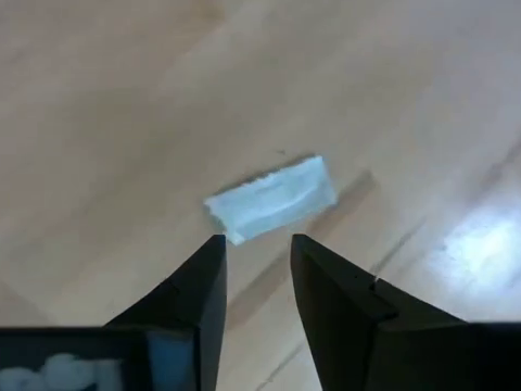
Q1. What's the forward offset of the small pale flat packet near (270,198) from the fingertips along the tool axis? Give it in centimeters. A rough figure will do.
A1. About 4 cm.

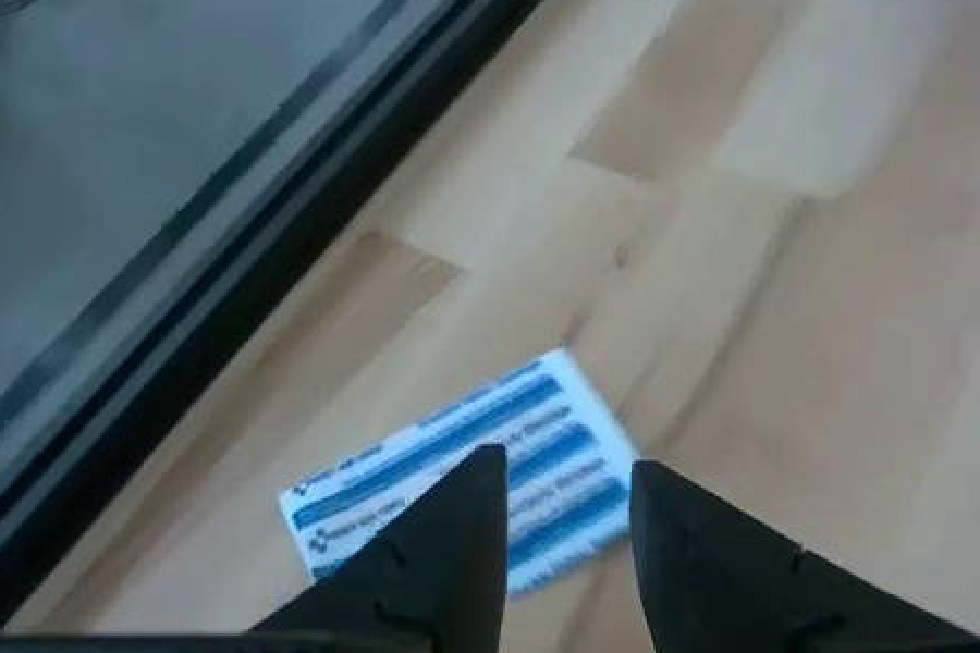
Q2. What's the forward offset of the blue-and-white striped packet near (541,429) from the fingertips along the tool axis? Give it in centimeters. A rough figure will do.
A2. About 8 cm.

